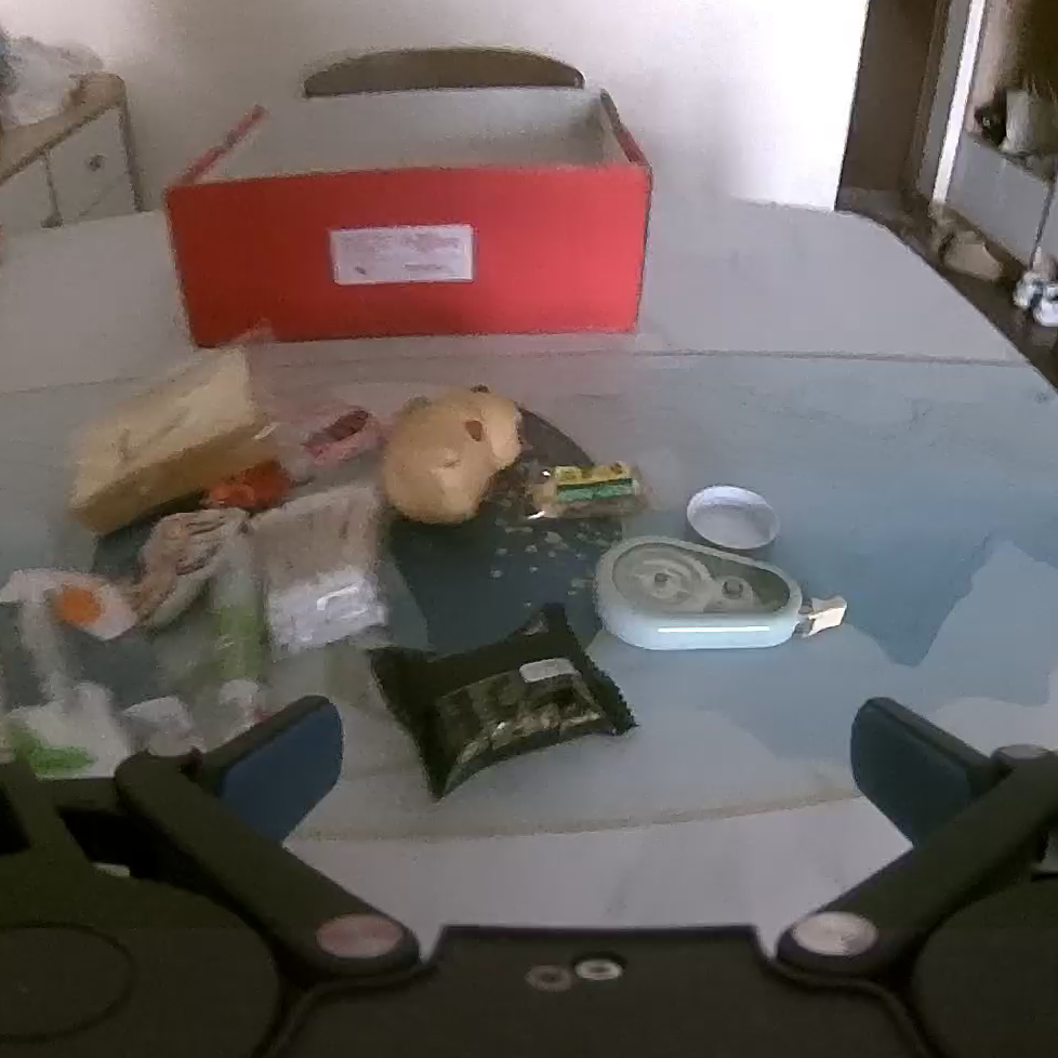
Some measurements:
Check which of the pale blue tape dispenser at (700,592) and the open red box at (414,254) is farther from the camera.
open red box
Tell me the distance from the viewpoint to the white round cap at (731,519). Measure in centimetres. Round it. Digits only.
35
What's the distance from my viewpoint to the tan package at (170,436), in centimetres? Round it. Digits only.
33
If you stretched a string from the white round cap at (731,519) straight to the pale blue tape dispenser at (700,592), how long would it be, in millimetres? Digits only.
51
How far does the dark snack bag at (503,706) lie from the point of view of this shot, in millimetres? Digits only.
251
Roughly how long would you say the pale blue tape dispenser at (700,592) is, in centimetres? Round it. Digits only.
8
